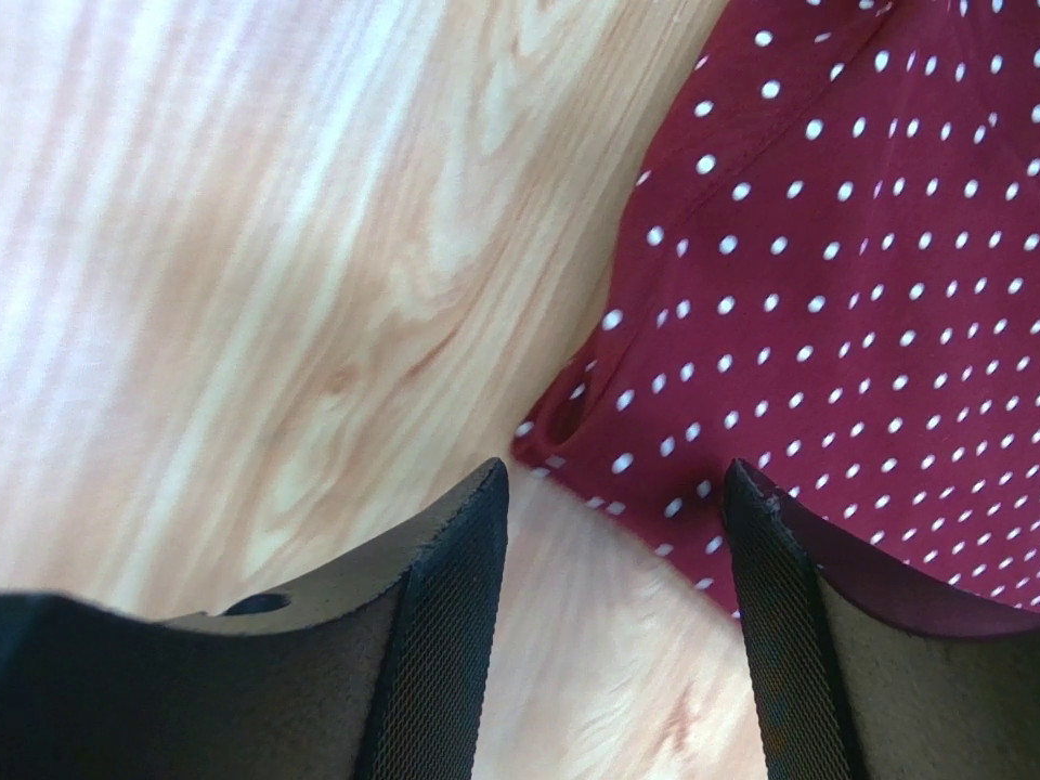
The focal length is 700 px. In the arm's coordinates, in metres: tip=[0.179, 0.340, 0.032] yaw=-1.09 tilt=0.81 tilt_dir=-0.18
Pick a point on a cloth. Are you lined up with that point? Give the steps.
Cloth: pixel (936, 317)
Going straight down, the gripper lands at: (593, 452)
Error right in the image: about 0.111 m
Error up in the image: about 0.021 m
Image right, in the arm's axes = (cos(yaw), sin(yaw)) = (cos(-1.09), sin(-1.09)) = (0.462, -0.887)
Image up, in the arm's axes = (-sin(yaw), cos(yaw)) = (0.887, 0.462)
Move = error right * image right + error up * image up = 0.111 * (0.462, -0.887) + 0.021 * (0.887, 0.462) = (0.070, -0.089) m
Goal = tip + move = (0.179, 0.340) + (0.070, -0.089) = (0.249, 0.251) m
Length of the move = sqrt(0.070^2 + (-0.089)^2) = 0.113 m
Lined up (within 0.02 m)? 0.113 >= 0.02, so no
